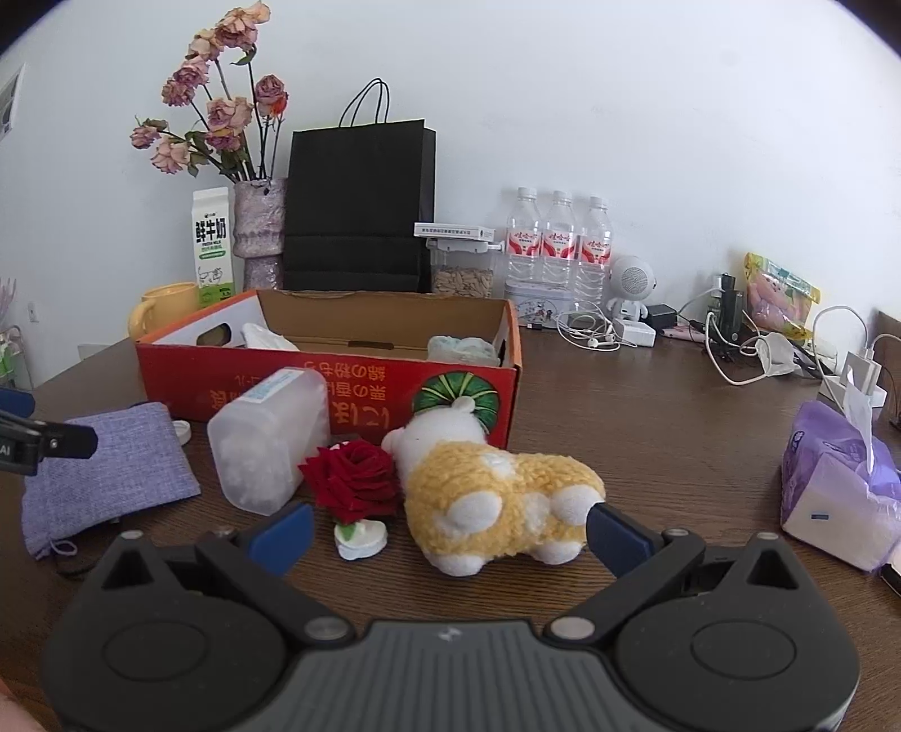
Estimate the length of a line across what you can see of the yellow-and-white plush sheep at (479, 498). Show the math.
Real span: about 6.5 cm
Edge pixels: (438, 568), (507, 452)
Apparent span = sqrt((507 - 438)^2 + (568 - 452)^2) = 135 px
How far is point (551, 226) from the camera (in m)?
0.665
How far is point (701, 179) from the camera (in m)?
0.600
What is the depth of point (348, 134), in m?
0.584
